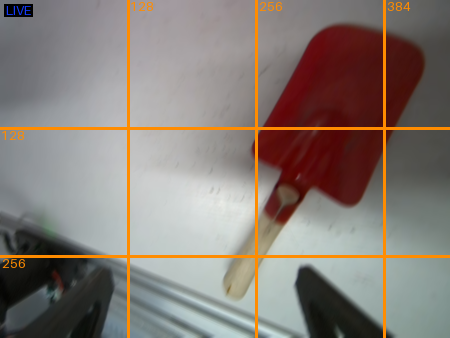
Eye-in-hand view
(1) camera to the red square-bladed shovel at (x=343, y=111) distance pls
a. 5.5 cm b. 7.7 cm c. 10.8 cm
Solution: c
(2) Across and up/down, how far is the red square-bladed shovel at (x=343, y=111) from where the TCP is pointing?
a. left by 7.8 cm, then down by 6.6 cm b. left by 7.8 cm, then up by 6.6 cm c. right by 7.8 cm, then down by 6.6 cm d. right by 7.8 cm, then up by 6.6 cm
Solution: d
